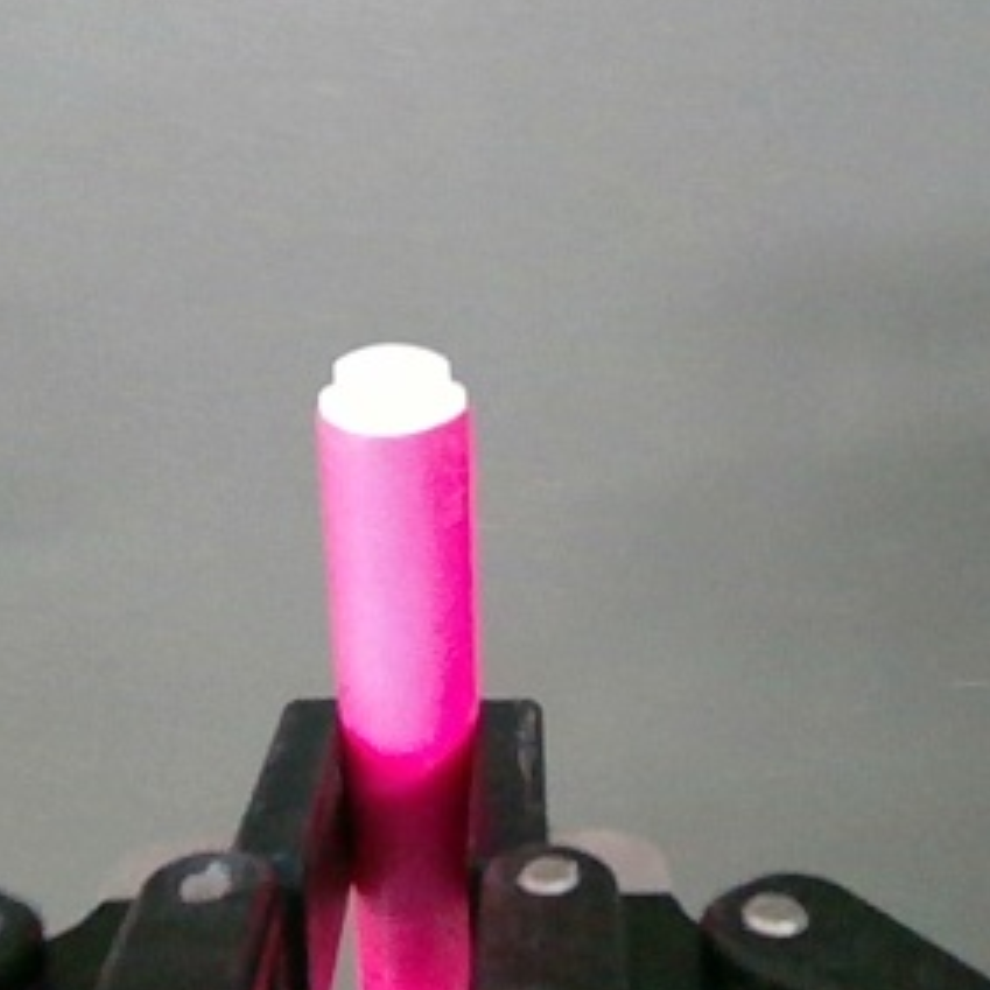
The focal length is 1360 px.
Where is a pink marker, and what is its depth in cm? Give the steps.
Location: (393, 414)
Edge pixels: (346, 750), (468, 746)
Apparent size = sqrt((468 - 346)**2 + (750 - 746)**2) = 122 px
True size ~ 1.3 cm
Depth = focal length * true size / apparent size = 1360 * 1.3 / 122 = 14.5 cm
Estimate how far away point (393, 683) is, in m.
0.144
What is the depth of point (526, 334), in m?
0.452
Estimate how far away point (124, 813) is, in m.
0.517
